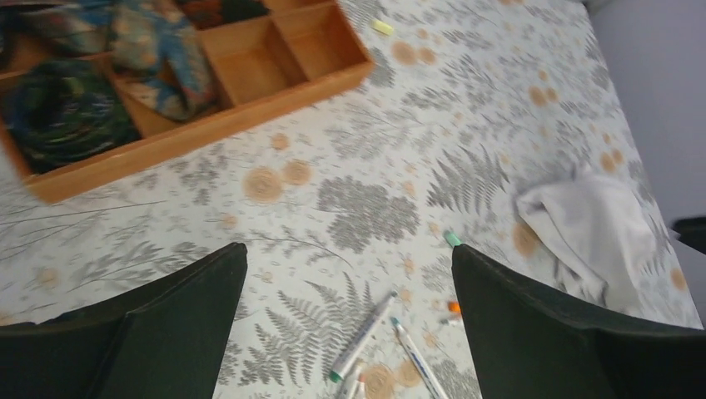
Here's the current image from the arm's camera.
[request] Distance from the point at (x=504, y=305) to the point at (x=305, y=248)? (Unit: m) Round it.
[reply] 0.30 m
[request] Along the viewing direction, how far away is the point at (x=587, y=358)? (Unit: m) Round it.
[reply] 0.06 m
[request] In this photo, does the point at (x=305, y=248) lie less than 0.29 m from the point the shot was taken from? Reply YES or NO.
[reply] NO
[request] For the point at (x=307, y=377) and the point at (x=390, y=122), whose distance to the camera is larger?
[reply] the point at (x=390, y=122)
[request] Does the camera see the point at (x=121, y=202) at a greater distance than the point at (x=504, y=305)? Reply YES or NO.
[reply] YES
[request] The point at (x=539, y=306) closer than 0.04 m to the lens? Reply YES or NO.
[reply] NO
